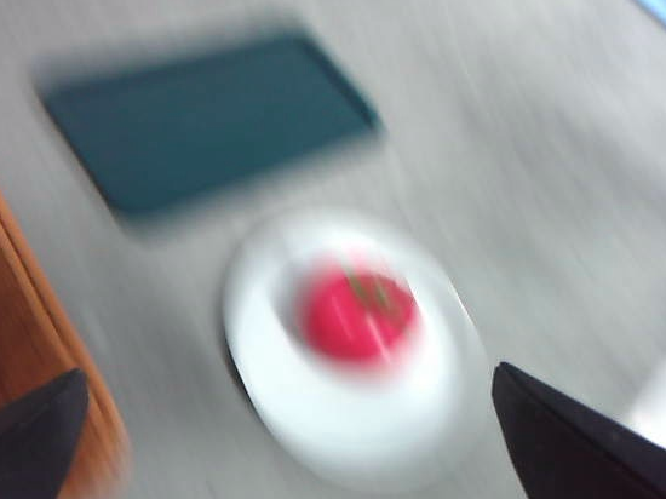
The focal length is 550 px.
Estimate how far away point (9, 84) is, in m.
0.413
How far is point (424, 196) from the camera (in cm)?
49.3
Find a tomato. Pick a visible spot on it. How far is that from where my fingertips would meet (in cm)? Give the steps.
Where the fingertips would meet: at (296, 381), depth ≈ 12.3 cm
Tomato: at (360, 314), depth ≈ 35.6 cm
Ahead = object depth - fingertip depth = 35.6 - 12.3 = 23.3 cm
Right of the fingertips ≈ 4.3 cm
Down from the fingertips ≈ 1.3 cm
Distance = √(ahead² + right² + down²) = √(23.3² + 4.3² + 1.3²) = 23.7 cm
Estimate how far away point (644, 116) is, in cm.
67.7
